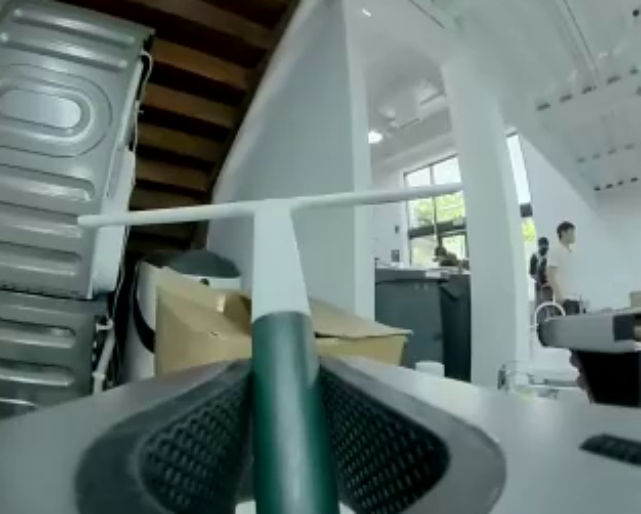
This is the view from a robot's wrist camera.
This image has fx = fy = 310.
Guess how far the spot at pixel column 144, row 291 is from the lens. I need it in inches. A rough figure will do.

52 inches.

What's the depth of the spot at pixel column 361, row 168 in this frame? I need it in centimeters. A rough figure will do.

117 centimeters.

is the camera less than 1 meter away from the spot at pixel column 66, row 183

Yep.

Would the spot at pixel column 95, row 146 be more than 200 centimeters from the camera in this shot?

Nope.

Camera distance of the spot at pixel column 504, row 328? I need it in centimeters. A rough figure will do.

148 centimeters.

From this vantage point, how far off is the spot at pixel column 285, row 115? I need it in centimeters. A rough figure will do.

164 centimeters.

